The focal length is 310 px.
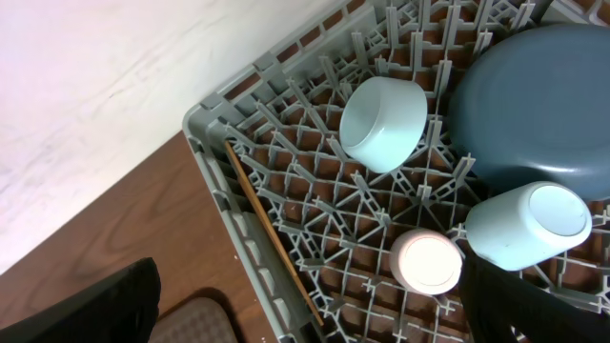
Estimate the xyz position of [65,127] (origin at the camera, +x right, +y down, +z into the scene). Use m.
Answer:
(-0.344, -0.062, 0.445)

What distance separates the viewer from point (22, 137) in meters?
0.425

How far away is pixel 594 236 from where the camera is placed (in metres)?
0.333

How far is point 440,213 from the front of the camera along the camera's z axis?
0.383 meters

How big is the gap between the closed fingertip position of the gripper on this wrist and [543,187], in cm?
26.3

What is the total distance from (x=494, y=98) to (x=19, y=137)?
0.601 metres

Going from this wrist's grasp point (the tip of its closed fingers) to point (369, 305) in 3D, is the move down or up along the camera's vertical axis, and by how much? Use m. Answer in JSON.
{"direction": "down", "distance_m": 0.133}

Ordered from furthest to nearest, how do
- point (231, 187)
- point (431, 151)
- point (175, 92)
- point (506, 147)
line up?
point (175, 92)
point (231, 187)
point (431, 151)
point (506, 147)

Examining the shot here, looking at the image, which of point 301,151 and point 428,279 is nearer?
point 428,279

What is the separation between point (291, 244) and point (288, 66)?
0.260 m

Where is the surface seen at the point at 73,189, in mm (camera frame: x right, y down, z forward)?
(-407, 34, 547)

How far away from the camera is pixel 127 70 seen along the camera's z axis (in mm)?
428

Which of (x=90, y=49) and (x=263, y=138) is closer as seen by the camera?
(x=90, y=49)

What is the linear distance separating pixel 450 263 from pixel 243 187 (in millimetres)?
301

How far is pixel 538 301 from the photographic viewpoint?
0.214 feet

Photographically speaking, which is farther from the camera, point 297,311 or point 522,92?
point 297,311

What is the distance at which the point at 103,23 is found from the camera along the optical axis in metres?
0.368

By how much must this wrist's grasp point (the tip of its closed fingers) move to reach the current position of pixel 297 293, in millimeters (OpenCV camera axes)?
(-5, 127, 310)

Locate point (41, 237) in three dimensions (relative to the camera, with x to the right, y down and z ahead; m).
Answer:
(-0.512, 0.133, 0.601)

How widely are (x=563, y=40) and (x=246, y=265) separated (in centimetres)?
41.0

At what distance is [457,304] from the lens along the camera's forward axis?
0.355 meters

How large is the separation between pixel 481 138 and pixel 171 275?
483 millimetres

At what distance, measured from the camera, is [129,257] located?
0.536 m

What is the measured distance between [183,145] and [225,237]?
0.641ft

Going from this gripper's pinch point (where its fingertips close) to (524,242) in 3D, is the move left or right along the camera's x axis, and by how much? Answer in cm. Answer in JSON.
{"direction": "right", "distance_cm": 19.4}

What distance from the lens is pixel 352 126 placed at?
372 mm

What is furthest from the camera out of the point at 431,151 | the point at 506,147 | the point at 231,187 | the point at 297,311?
the point at 231,187
